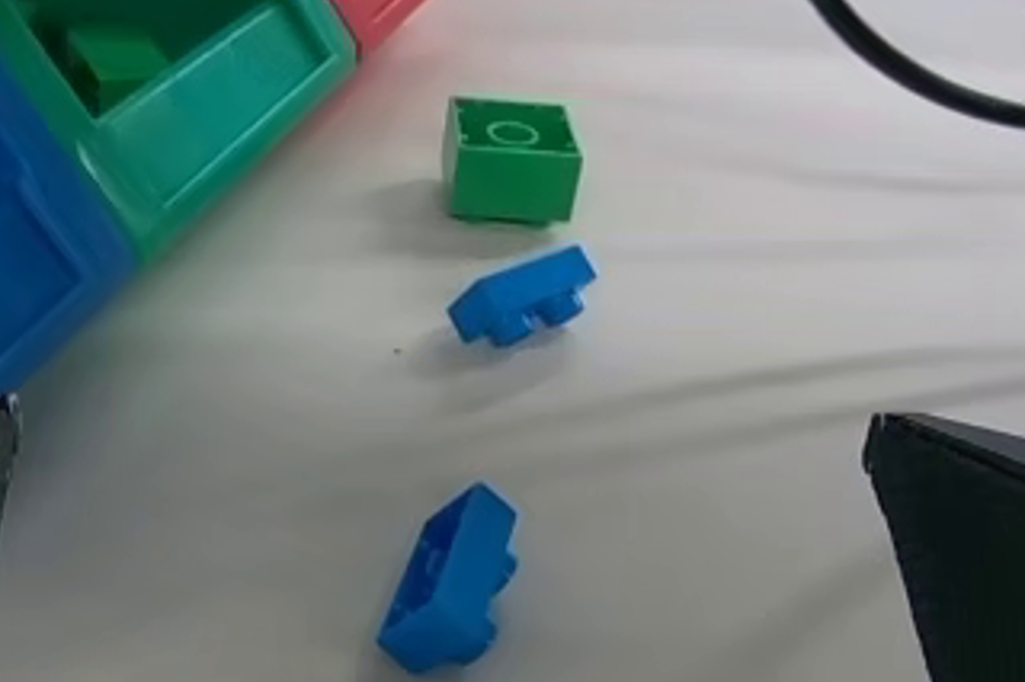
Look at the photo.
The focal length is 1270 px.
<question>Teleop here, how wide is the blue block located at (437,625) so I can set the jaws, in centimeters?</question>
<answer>About 1.6 centimetres</answer>
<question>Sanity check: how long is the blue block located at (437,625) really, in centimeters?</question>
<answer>About 3.4 centimetres</answer>
